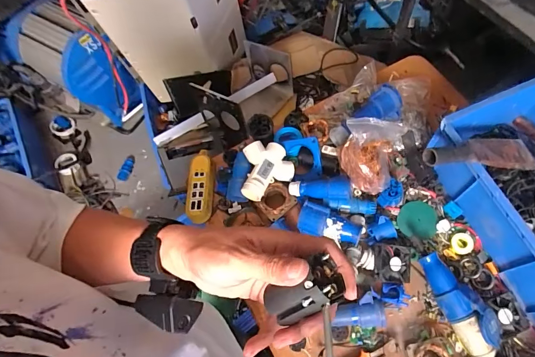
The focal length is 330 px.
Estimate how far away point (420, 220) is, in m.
0.801
